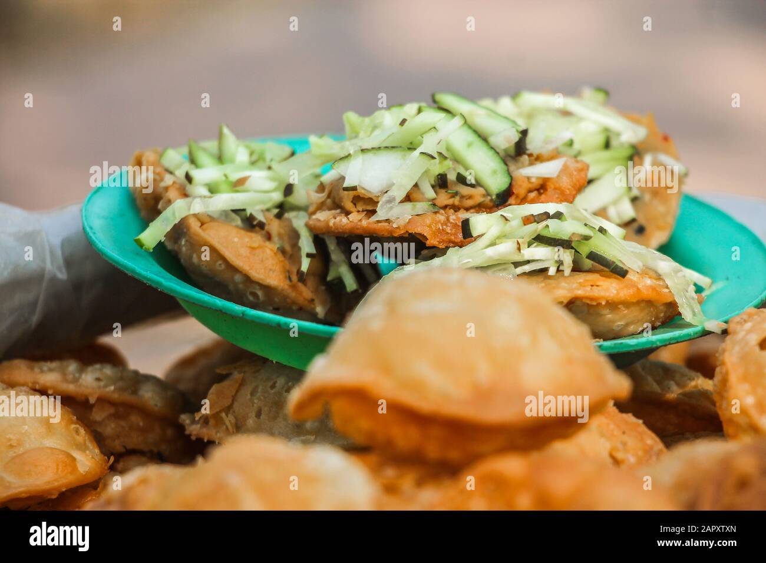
The Euclidean distance from the cucumber strip with dark peel at (479,159) to the shredded cucumber at (341,264) measures 6 cm.
The shredded cucumber at (341,264) sits 39 cm from the camera.
The cucumber strip with dark peel at (479,159) is at a depth of 38 cm.
